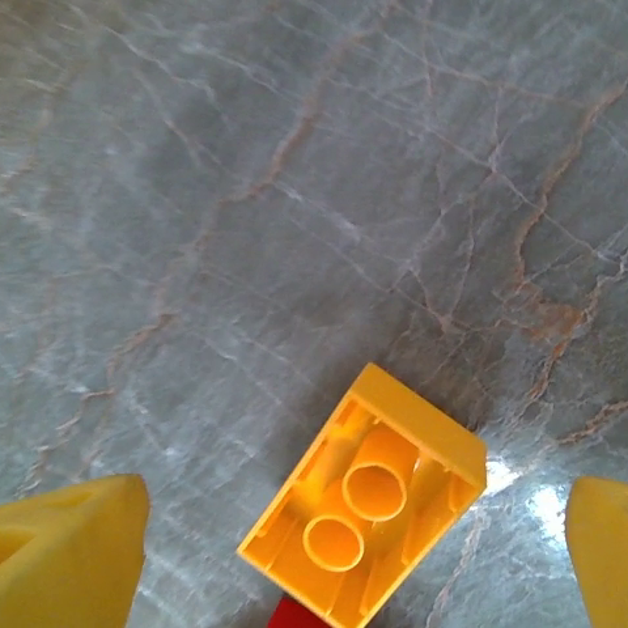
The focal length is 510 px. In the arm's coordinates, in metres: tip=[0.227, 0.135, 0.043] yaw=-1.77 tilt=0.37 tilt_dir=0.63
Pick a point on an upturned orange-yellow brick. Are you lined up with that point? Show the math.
Upturned orange-yellow brick: at (363, 513)
Going straight down, the gripper lands at: (374, 471)
Error right in the image ≈ -0.002 m
Error up in the image ≈ -0.007 m
Image right, in the arm's axes = (cos(yaw), sin(yaw)) = (cos(-1.77), sin(-1.77)) = (-0.198, -0.980)
Image up, in the arm's axes = (-sin(yaw), cos(yaw)) = (0.980, -0.198)
Move = error right × image right + error up × image up = -0.002 × (-0.198, -0.980) + (-0.007) × (0.980, -0.198) = (-0.006, 0.003) m
Target = tip + move = (0.227, 0.135) + (-0.006, 0.003) = (0.221, 0.138) m
Length of the move = √((-0.006)² + 0.003²) = 0.007 m
Lined up (within 0.02 m)? 0.007 < 0.02, so yes
